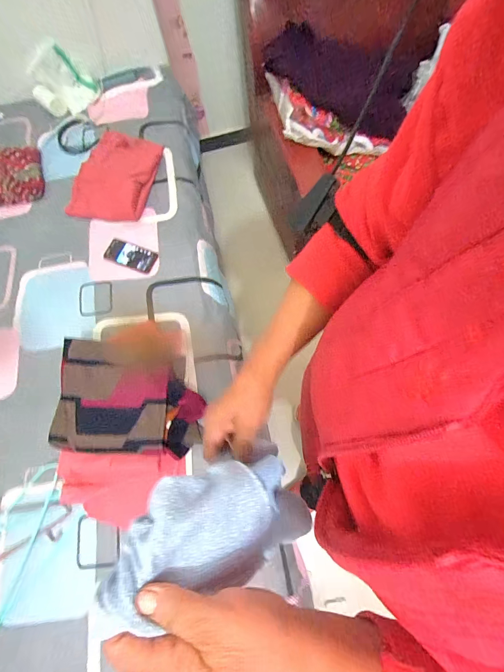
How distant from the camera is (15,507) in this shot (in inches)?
29.17

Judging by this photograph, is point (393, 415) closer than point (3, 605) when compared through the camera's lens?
Yes

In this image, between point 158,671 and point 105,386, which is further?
point 105,386

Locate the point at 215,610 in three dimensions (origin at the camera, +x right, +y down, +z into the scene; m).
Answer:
(-0.023, 0.172, 0.194)

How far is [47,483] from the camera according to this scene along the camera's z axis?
2.475 feet

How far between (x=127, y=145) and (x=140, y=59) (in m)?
0.735

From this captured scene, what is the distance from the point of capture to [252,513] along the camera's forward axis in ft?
0.835

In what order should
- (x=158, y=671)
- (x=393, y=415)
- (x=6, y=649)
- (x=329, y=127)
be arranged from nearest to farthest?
1. (x=393, y=415)
2. (x=158, y=671)
3. (x=6, y=649)
4. (x=329, y=127)

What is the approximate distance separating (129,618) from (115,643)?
0.048ft

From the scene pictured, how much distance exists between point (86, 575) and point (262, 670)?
2.341 ft

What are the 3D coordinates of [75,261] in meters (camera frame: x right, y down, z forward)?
(-0.552, -0.233, 0.972)

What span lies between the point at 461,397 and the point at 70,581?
90.2 centimetres

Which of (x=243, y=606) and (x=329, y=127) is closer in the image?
(x=243, y=606)

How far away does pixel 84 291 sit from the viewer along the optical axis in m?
0.940

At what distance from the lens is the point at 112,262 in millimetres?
966

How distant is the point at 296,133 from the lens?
3.326ft

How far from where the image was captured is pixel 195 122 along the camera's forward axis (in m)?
1.589

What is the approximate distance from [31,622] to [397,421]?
93.3cm

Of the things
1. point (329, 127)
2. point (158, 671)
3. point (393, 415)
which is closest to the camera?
point (393, 415)

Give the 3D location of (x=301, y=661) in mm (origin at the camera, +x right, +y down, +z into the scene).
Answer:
(30, 199, 190)

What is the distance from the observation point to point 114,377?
2.460ft

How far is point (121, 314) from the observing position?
937 mm

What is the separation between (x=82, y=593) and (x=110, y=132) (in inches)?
53.38
